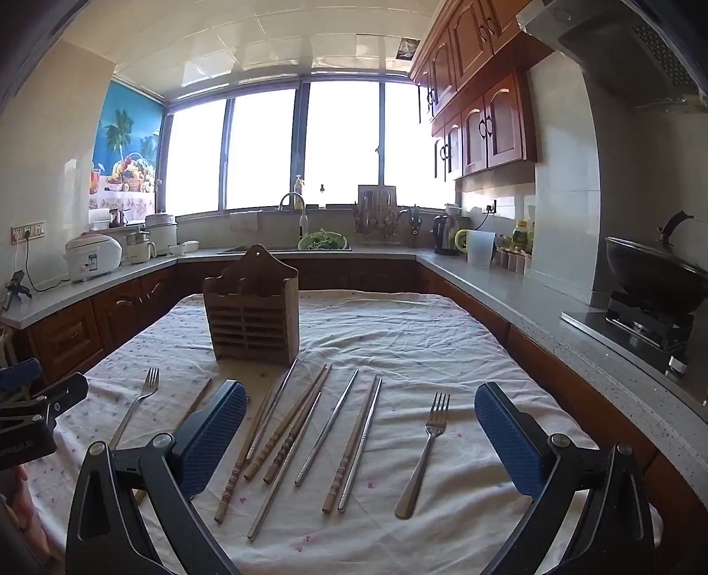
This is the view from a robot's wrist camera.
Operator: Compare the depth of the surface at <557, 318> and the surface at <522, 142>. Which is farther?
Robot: the surface at <522, 142>
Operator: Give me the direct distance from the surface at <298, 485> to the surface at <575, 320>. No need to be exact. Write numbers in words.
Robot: fifty-five centimetres
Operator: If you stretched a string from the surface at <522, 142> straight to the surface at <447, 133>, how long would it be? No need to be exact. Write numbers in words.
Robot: eighty-seven centimetres
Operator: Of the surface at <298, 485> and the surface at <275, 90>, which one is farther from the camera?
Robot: the surface at <275, 90>
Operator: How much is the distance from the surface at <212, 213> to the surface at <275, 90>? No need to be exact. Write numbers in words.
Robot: one hundred nineteen centimetres
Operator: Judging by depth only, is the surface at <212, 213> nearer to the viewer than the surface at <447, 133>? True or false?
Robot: false
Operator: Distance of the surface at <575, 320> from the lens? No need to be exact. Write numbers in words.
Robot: forty-two centimetres
